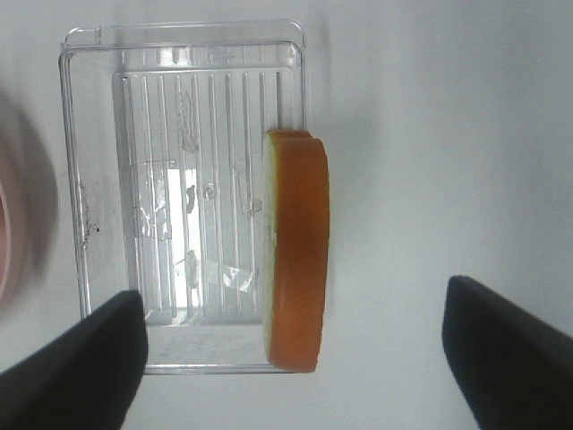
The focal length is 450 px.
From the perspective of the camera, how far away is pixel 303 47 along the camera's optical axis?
0.279 metres

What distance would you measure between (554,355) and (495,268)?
0.232 m

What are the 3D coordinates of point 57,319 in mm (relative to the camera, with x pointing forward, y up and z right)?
(312, -83, -158)

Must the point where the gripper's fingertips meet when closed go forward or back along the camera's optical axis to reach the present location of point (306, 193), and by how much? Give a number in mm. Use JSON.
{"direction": "forward", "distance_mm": 42}

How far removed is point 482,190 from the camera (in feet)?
0.945

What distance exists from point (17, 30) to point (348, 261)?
0.849 ft

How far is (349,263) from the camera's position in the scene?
298 millimetres

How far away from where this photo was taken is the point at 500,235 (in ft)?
0.956

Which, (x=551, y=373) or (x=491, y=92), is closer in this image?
(x=551, y=373)

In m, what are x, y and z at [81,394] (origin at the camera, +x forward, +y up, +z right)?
(0.087, -0.037, -0.039)

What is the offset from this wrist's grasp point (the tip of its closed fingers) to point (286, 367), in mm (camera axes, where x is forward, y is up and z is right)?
(56, -35, 0)

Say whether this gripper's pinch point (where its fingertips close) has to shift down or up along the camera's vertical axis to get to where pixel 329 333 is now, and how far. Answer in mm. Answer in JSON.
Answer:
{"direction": "down", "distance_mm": 60}

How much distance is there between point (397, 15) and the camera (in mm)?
277

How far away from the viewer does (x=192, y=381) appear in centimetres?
31.3

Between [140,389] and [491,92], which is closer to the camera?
[491,92]

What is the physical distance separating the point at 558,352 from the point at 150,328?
276mm

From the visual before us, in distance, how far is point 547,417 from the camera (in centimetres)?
7.7

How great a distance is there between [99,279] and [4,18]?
7.04 inches

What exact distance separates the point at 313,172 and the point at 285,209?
0.058 ft

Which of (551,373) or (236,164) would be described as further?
(236,164)

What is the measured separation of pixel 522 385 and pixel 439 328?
0.752 feet

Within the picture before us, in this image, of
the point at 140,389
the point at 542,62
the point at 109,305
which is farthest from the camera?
the point at 140,389

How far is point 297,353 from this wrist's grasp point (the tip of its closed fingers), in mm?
58

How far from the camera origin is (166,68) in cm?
28.5

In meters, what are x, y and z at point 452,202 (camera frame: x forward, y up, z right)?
(0.290, -0.003, 0.107)

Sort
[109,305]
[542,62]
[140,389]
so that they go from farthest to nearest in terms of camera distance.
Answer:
[140,389]
[542,62]
[109,305]

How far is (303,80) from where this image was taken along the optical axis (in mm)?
282
